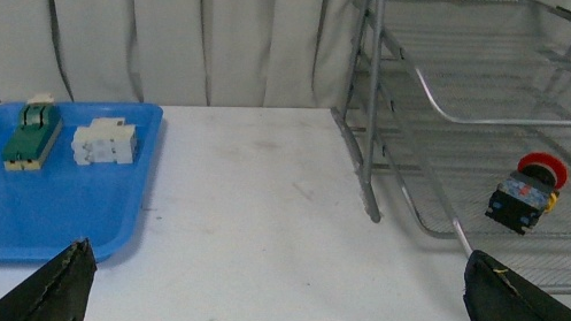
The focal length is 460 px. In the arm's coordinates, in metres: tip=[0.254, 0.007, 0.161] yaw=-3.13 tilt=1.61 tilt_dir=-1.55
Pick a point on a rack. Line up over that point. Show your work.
Rack: pixel (403, 62)
Going straight down, the gripper lands: below the image
Error right in the image ~ 0.156 m
Error up in the image ~ 0.340 m
Image right, in the arm's axes = (cos(yaw), sin(yaw)) = (cos(-3.13), sin(-3.13)) = (-1.000, -0.012)
Image up, in the arm's axes = (-sin(yaw), cos(yaw)) = (0.012, -1.000)
Move = error right * image right + error up * image up = 0.156 * (-1.000, -0.012) + 0.340 * (0.012, -1.000) = (-0.152, -0.342) m
Target = tip + move = (0.254, 0.007) + (-0.152, -0.342) = (0.102, -0.335) m
Length of the move = sqrt((-0.152)**2 + (-0.342)**2) = 0.374 m
Lined up before the move (within 0.02 m)? 0.374 >= 0.02, so no
